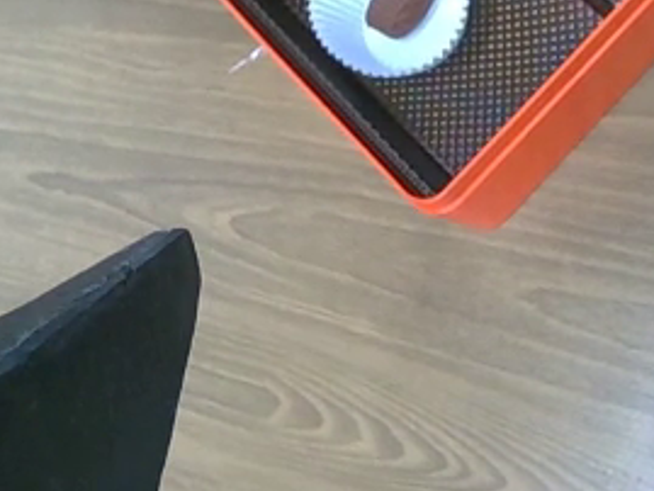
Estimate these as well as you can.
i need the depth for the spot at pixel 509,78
38.4 centimetres

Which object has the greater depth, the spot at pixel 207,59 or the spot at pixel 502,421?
the spot at pixel 207,59

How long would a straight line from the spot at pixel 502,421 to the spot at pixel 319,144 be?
15.2 centimetres

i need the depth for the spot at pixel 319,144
44.2 centimetres

